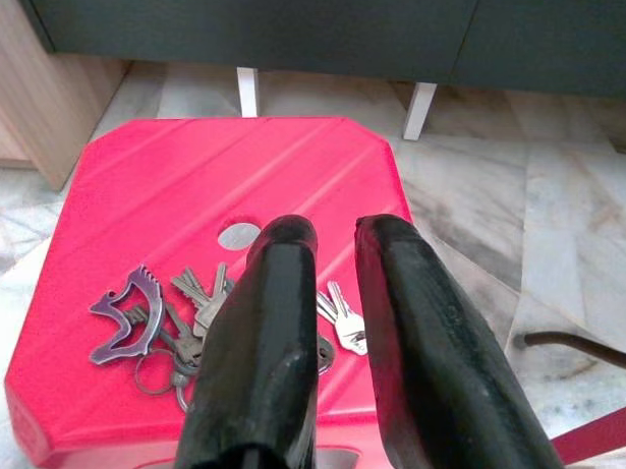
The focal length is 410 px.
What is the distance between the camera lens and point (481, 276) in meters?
0.802

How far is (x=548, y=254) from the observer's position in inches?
32.99

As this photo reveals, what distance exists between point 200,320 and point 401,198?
0.174 meters

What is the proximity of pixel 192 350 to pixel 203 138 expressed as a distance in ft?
0.627

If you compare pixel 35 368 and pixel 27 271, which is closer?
pixel 35 368

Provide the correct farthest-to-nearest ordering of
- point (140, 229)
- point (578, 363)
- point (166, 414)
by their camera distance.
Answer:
point (578, 363)
point (140, 229)
point (166, 414)

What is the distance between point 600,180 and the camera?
3.160ft

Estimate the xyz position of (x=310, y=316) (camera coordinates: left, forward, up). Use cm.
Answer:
(0.0, 6.2, -1.2)

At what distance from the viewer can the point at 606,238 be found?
2.849 ft

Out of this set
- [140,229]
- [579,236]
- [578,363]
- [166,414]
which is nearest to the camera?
[166,414]

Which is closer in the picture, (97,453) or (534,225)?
(97,453)

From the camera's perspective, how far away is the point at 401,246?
7.2 cm

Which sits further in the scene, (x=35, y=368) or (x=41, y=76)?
(x=41, y=76)

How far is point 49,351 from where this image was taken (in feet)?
0.801

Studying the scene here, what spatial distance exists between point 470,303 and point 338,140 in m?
0.308

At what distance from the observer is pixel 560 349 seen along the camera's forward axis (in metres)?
0.721

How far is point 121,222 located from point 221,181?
79mm

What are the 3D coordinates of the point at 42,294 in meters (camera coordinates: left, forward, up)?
(0.175, 0.267, -0.039)

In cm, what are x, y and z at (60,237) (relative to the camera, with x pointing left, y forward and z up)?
(18.1, 29.6, -0.2)

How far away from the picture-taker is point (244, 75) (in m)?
0.897

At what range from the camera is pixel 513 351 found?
0.717 meters

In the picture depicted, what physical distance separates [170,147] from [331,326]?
0.209 meters

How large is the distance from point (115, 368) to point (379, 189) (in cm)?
21.9
